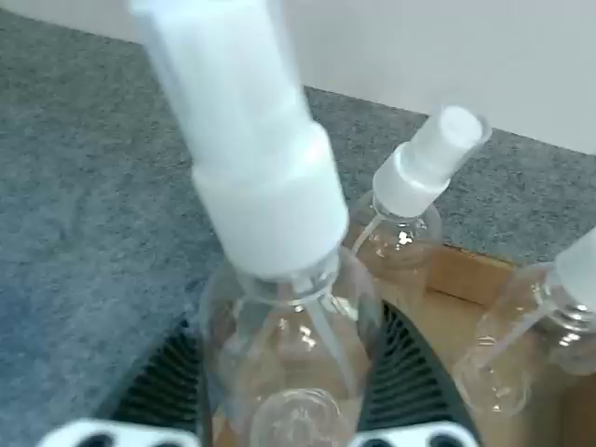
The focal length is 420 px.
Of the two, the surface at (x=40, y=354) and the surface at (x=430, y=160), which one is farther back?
the surface at (x=40, y=354)
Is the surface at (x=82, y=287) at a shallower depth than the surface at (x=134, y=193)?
yes
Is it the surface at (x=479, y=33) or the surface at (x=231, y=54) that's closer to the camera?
the surface at (x=231, y=54)
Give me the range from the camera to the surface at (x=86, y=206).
29.9 cm
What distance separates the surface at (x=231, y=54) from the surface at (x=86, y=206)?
28.9 cm
